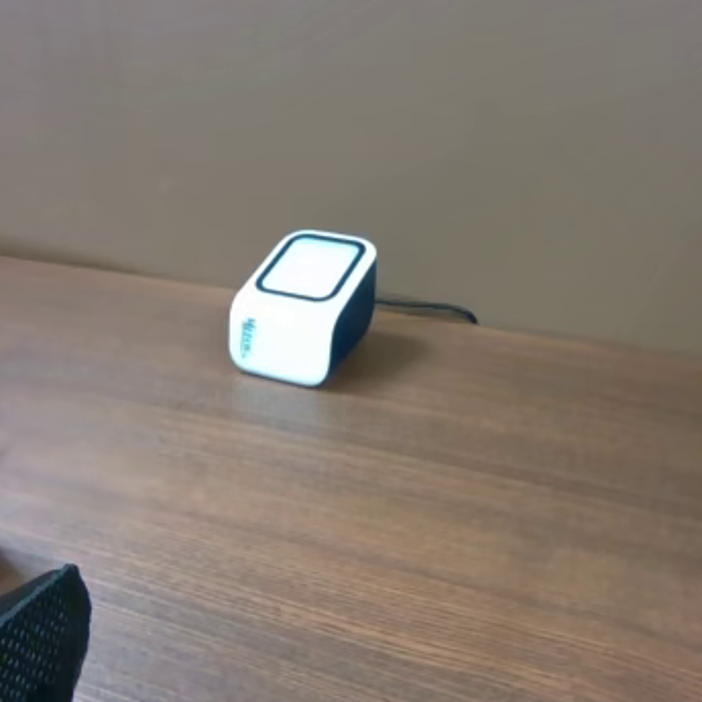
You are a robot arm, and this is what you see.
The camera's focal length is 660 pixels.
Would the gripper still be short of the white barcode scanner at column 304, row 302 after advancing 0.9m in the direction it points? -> no
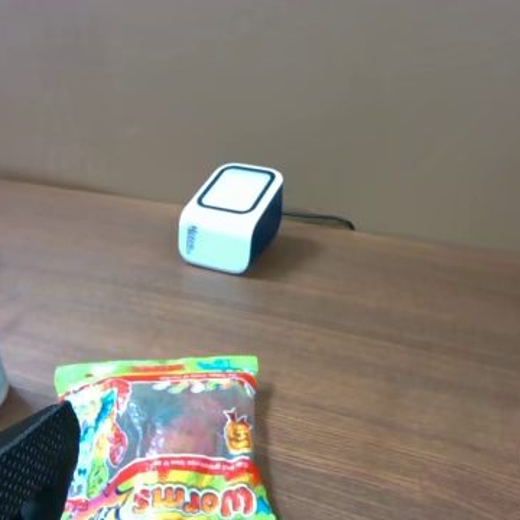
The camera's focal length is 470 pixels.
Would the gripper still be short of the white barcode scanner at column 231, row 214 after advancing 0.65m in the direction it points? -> no
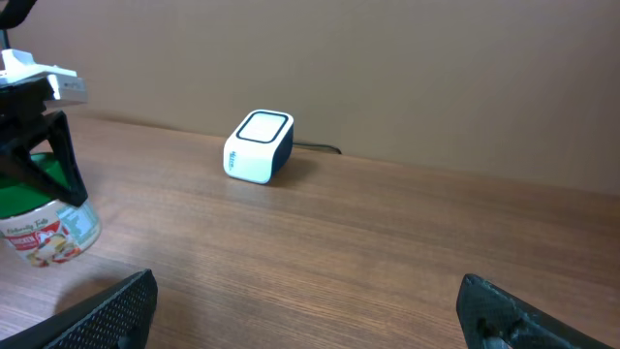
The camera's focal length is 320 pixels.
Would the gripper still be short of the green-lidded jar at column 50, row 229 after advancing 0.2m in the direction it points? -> no
